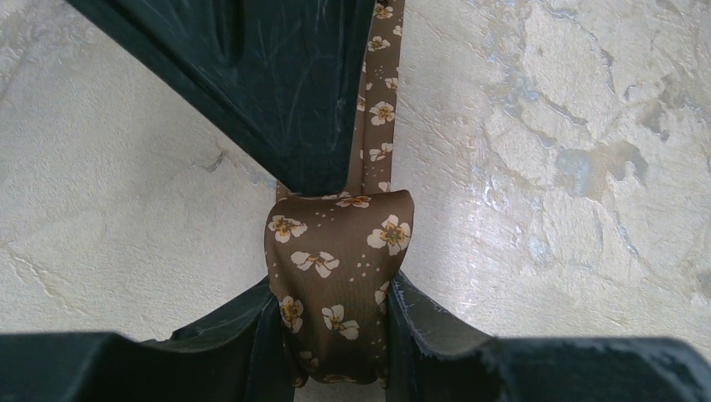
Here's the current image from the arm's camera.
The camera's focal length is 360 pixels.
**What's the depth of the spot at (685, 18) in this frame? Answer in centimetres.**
About 20.0 centimetres

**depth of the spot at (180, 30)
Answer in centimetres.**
About 6.3 centimetres

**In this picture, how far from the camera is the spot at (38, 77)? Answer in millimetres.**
About 169 millimetres

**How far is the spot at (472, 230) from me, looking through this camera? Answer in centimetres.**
About 16.4 centimetres

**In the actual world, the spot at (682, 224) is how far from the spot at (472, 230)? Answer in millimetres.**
About 104 millimetres

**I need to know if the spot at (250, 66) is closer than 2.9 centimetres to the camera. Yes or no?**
No

